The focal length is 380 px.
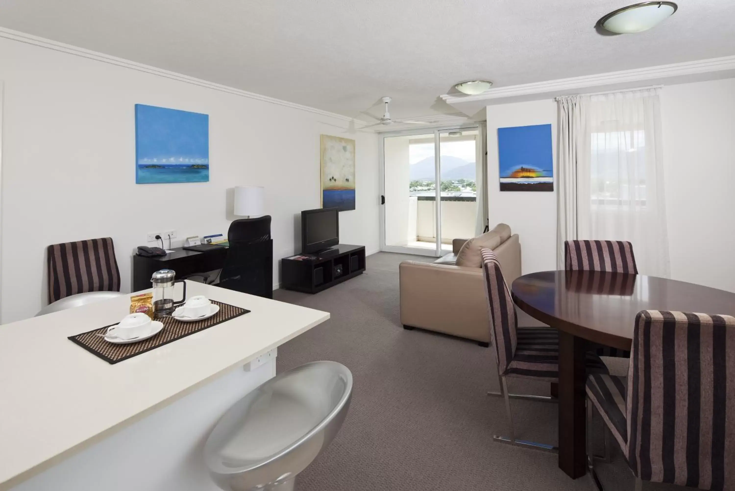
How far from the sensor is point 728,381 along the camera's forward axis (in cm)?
116

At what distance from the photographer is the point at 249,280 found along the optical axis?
3674 millimetres

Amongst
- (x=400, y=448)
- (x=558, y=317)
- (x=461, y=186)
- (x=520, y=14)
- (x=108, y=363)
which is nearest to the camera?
(x=108, y=363)

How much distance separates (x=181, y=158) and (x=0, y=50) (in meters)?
1.44

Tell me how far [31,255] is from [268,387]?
8.95ft

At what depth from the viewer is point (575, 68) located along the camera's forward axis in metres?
3.81

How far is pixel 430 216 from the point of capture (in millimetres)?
7281

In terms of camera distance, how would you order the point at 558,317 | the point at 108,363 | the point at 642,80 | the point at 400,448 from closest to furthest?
the point at 108,363, the point at 558,317, the point at 400,448, the point at 642,80

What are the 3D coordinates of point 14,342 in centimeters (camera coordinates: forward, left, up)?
(125, 117, -32)

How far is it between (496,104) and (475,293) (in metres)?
2.93

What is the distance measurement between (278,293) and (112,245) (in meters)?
2.03

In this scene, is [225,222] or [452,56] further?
[225,222]

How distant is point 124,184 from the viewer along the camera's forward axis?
3408 mm

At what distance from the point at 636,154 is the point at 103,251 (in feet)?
17.9

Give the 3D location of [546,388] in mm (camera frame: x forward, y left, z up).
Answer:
(2539, -1197, -958)

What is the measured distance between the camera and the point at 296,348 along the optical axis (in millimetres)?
3207

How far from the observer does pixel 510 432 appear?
6.88 ft

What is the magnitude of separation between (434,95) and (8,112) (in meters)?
4.09

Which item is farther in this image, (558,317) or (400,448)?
(400,448)

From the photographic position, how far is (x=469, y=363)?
2941 millimetres

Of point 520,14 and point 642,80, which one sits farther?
point 642,80

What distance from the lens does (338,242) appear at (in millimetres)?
5781

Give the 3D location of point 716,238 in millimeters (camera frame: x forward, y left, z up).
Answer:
(4055, -3731, 75)
